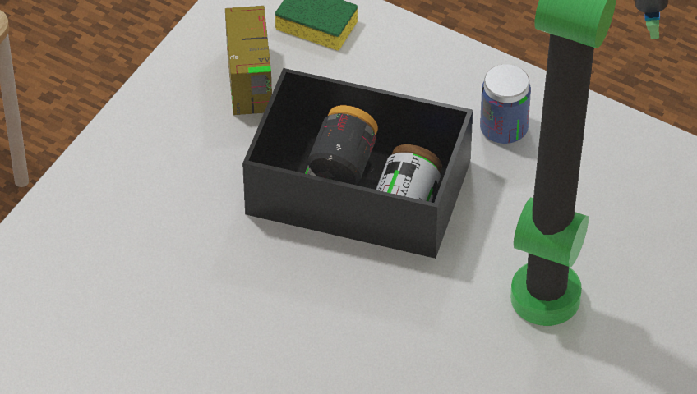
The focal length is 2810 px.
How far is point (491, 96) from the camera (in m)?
4.273
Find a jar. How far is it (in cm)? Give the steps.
Location: (505, 103)
Opposite edges: (502, 143), (508, 64)
Apparent size = √((508 - 502)² + (143 - 64)²) = 79 px
Physical size ≈ 12.5 cm
Distance from the camera = focal length × physical size / apparent size = 2810 × 12.5 / 79 = 444.6 cm
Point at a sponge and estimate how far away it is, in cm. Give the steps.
Location: (317, 20)
Opposite edges: (279, 5), (352, 29)
Apparent size = √((352 - 279)² + (29 - 5)²) = 77 px
Physical size ≈ 12.2 cm
Distance from the camera = focal length × physical size / apparent size = 2810 × 12.2 / 77 = 445.2 cm
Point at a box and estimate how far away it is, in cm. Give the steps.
Location: (248, 59)
Opposite edges: (244, 7), (253, 113)
Apparent size = √((253 - 244)² + (113 - 7)²) = 106 px
Physical size ≈ 16.9 cm
Distance from the camera = focal length × physical size / apparent size = 2810 × 16.9 / 106 = 448.0 cm
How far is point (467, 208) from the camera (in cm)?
426.1
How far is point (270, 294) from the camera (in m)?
4.157
